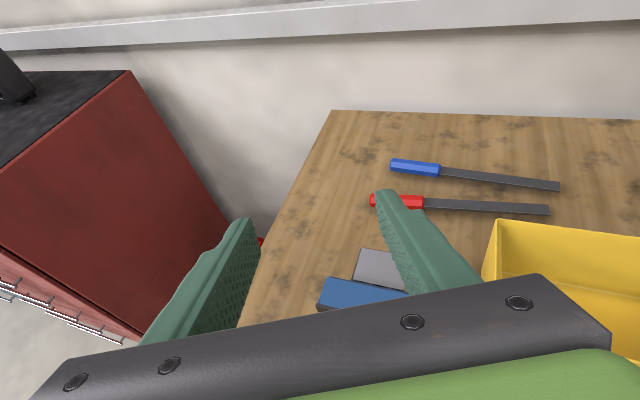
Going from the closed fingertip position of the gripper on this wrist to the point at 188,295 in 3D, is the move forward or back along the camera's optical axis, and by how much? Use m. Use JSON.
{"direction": "back", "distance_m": 0.070}

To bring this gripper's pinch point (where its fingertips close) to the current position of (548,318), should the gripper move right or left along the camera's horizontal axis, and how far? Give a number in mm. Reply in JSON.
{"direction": "right", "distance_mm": 43}

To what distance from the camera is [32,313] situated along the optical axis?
172.7cm

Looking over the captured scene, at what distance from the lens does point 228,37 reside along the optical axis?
84.1 centimetres

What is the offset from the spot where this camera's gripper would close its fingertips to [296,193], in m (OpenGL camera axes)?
(-0.048, 0.027, -0.521)

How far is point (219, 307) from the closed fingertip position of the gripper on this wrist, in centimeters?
7.9

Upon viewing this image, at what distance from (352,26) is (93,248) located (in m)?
0.952

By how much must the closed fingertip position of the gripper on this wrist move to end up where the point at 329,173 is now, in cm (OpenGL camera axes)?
(2.3, 7.2, -54.3)

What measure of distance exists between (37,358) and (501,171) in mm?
2068

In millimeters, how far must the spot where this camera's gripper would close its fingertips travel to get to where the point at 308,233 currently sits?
448

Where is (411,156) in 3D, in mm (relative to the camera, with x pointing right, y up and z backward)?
(199, 94, -716)

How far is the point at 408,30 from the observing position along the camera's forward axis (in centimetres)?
69.0

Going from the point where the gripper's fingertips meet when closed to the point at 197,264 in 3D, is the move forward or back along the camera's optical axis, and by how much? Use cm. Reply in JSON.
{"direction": "back", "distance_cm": 4.7}

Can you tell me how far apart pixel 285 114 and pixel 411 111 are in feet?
1.260

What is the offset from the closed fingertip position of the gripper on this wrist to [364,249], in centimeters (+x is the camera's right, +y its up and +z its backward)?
(6.3, -5.5, -26.7)

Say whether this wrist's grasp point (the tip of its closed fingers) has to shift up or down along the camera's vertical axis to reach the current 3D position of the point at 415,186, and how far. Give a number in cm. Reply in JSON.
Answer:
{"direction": "up", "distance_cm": 4.0}

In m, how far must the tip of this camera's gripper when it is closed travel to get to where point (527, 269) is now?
0.437

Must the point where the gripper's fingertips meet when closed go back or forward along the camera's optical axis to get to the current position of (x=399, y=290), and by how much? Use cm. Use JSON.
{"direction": "forward", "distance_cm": 22.1}

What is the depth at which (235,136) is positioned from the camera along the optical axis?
3.892 ft

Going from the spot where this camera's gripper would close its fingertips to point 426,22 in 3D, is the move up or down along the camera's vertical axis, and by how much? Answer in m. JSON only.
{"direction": "up", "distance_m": 0.372}
